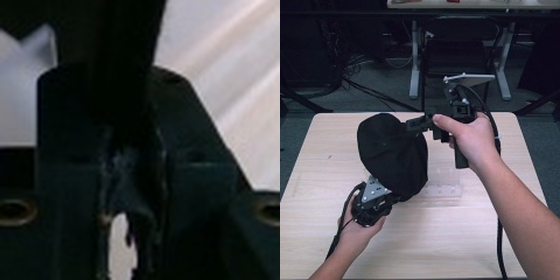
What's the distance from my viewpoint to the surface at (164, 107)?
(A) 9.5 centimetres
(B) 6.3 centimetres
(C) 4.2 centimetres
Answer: A
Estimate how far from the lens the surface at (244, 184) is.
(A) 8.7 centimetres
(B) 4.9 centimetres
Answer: A
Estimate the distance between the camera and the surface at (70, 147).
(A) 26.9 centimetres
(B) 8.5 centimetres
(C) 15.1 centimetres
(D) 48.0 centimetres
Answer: B
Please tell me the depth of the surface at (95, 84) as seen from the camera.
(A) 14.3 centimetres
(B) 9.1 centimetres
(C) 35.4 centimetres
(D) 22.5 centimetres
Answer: B
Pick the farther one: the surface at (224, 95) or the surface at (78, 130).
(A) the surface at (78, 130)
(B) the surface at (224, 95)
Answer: B
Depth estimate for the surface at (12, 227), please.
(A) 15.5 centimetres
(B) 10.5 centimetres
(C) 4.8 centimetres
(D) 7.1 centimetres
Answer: D
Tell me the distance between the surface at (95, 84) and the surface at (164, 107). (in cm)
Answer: 1.2 centimetres
